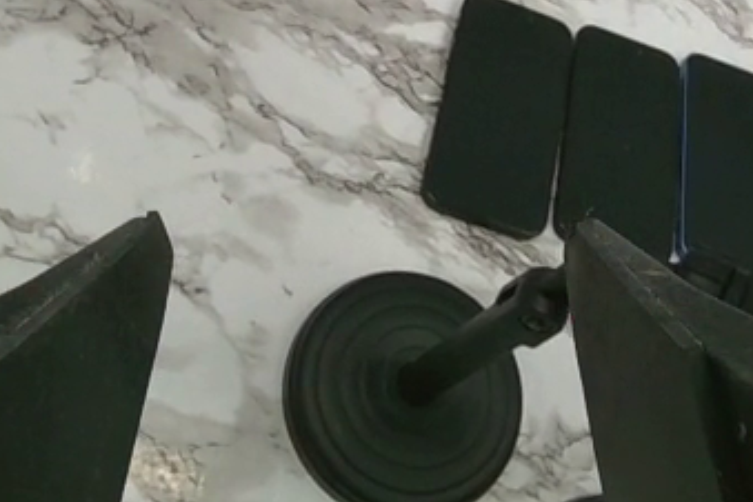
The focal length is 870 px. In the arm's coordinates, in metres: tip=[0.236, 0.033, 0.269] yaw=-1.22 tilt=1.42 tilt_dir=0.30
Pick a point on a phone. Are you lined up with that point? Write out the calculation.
Phone: pixel (489, 176)
Spot straight below the gripper: (189, 475)
Offset right in the picture ≈ 0.139 m
Offset up in the picture ≈ 0.158 m
Picture right, in the arm's axes = (cos(yaw), sin(yaw)) = (cos(-1.22), sin(-1.22)) = (0.344, -0.939)
Picture up, in the arm's axes = (-sin(yaw), cos(yaw)) = (0.939, 0.344)
Move = offset right × picture right + offset up × picture up = 0.139 × (0.344, -0.939) + 0.158 × (0.939, 0.344) = (0.196, -0.076) m
Target = tip + move = (0.236, 0.033) + (0.196, -0.076) = (0.432, -0.043) m
Length of the move = √(0.196² + (-0.076)²) = 0.210 m
Lined up (within 0.02 m)? 0.210 ≥ 0.02, so no
